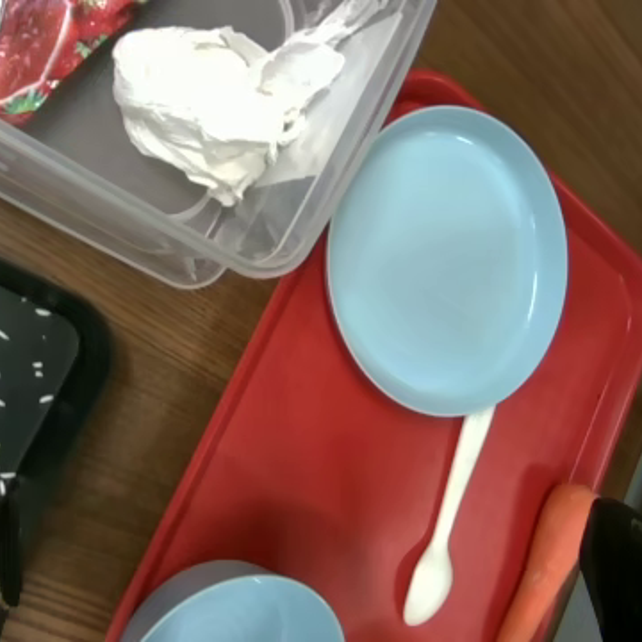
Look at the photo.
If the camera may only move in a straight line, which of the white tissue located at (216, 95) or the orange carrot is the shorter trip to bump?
The white tissue.

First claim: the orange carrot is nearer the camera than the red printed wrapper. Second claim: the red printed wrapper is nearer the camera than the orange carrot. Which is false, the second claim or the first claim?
The first claim.

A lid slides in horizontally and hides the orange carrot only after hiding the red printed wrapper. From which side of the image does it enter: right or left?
Left.

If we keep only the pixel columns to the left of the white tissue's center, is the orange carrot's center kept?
No.

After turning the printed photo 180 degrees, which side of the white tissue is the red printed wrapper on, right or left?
Right.

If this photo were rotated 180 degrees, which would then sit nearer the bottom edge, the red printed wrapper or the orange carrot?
The red printed wrapper.

